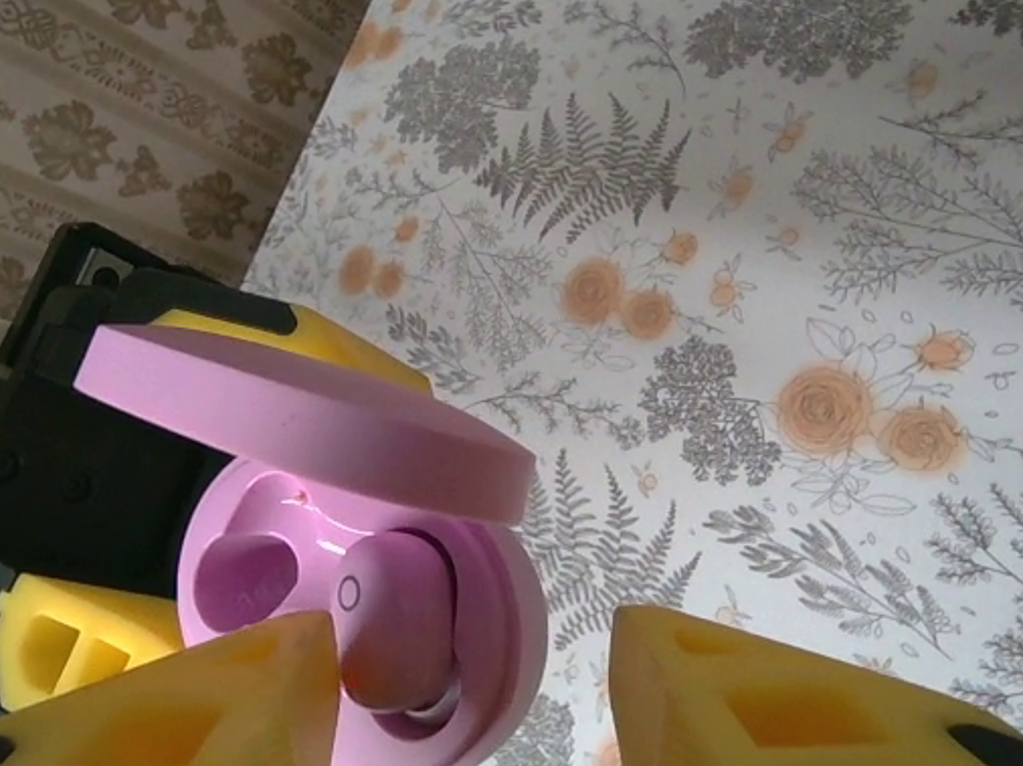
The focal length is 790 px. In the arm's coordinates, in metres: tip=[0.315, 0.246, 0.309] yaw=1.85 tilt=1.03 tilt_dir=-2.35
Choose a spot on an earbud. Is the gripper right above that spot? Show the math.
Earbud: pixel (393, 585)
Where the gripper would land: (480, 643)
Error right in the image: about -0.007 m
Error up in the image: about 0.006 m
Image right, in the arm's axes = (cos(yaw), sin(yaw)) = (cos(1.85), sin(1.85)) = (-0.276, 0.961)
Image up, in the arm's axes = (-sin(yaw), cos(yaw)) = (-0.961, -0.276)
Move = error right * image right + error up * image up = -0.007 * (-0.276, 0.961) + 0.006 * (-0.961, -0.276) = (-0.004, -0.008) m
New position = tip + move = (0.315, 0.246) + (-0.004, -0.008) = (0.311, 0.238) m
Distance to move = sqrt((-0.004)^2 + (-0.008)^2) = 0.009 m
Lined up (within 0.02 m)? 0.009 < 0.02, so yes
